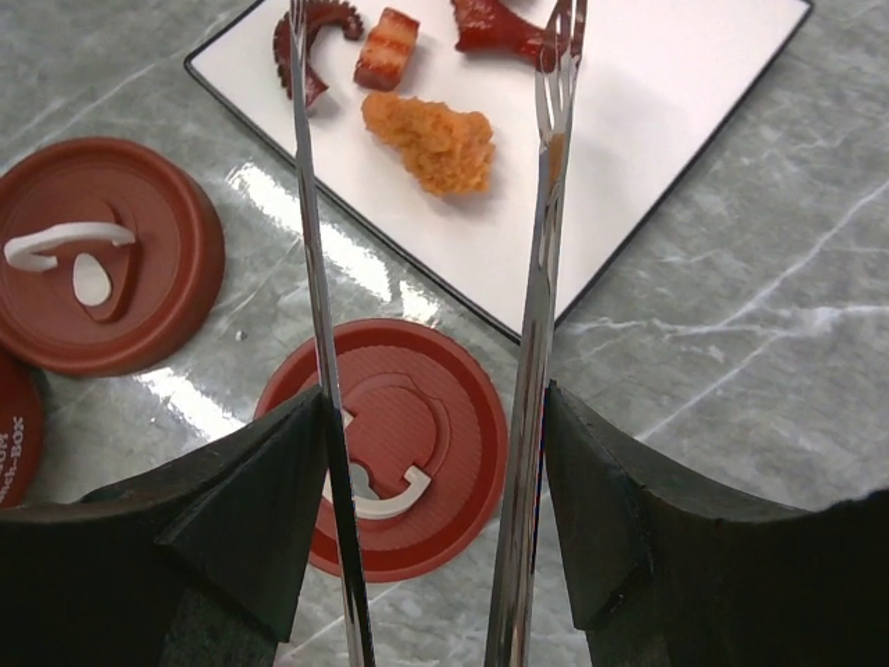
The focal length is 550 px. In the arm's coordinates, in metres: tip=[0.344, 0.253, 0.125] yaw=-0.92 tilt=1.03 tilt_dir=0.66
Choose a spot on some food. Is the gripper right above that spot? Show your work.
Food: pixel (446, 146)
Going straight down, the gripper lands at: (450, 406)
Gap right in the picture ≈ 0.000 m
Gap up in the picture ≈ 0.107 m
Picture right, in the arm's axes = (cos(yaw), sin(yaw)) = (cos(-0.92), sin(-0.92)) = (0.606, -0.796)
Picture up, in the arm's axes = (-sin(yaw), cos(yaw)) = (0.796, 0.606)
Move = gap right × picture right + gap up × picture up = 0.000 × (0.606, -0.796) + 0.107 × (0.796, 0.606) = (0.085, 0.065) m
Goal = tip + move = (0.344, 0.253) + (0.085, 0.065) = (0.429, 0.318) m
Length of the move = √(0.085² + 0.065²) = 0.107 m
Lined up (within 0.02 m)? 0.107 ≥ 0.02, so no
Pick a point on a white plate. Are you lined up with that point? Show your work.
White plate: pixel (668, 68)
Going straight down, the gripper lands at: (450, 406)
Gap right in the picture ≈ 0.105 m
Gap up in the picture ≈ 0.161 m
Picture right, in the arm's axes = (cos(yaw), sin(yaw)) = (cos(-0.92), sin(-0.92)) = (0.606, -0.796)
Picture up, in the arm's axes = (-sin(yaw), cos(yaw)) = (0.796, 0.606)
Move = gap right × picture right + gap up × picture up = 0.105 × (0.606, -0.796) + 0.161 × (0.796, 0.606) = (0.192, 0.014) m
Goal = tip + move = (0.344, 0.253) + (0.192, 0.014) = (0.536, 0.267) m
Length of the move = √(0.192² + 0.014²) = 0.193 m
Lined up (within 0.02 m)? 0.193 ≥ 0.02, so no
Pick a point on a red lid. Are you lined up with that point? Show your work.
Red lid: pixel (100, 299)
Going straight down, the gripper lands at: (450, 406)
Gap right in the picture ≈ -0.160 m
Gap up in the picture ≈ 0.048 m
Picture right, in the arm's axes = (cos(yaw), sin(yaw)) = (cos(-0.92), sin(-0.92)) = (0.606, -0.796)
Picture up, in the arm's axes = (-sin(yaw), cos(yaw)) = (0.796, 0.606)
Move = gap right × picture right + gap up × picture up = -0.160 × (0.606, -0.796) + 0.048 × (0.796, 0.606) = (-0.059, 0.156) m
Goal = tip + move = (0.344, 0.253) + (-0.059, 0.156) = (0.285, 0.409) m
Length of the move = √((-0.059)² + 0.156²) = 0.167 m
Lined up (within 0.02 m)? 0.167 ≥ 0.02, so no
